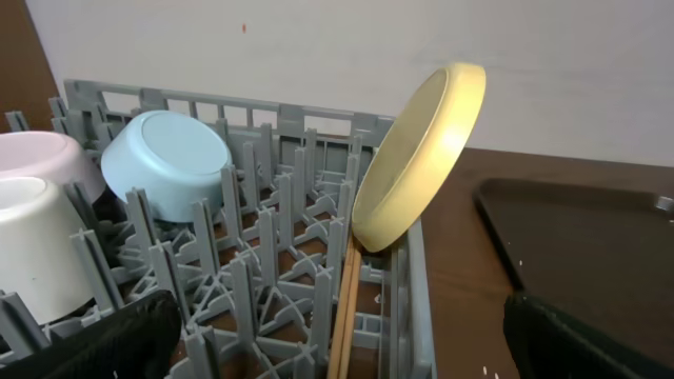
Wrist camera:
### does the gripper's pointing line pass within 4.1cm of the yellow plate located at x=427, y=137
No

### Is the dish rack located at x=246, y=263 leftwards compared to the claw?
Yes

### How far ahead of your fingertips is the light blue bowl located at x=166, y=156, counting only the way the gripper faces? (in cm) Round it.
Approximately 22cm

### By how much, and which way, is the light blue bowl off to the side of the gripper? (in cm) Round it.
Left: 15cm

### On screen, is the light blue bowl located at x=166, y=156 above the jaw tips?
Yes

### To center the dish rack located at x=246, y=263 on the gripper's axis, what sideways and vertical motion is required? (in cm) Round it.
Left: 6cm; down: 6cm

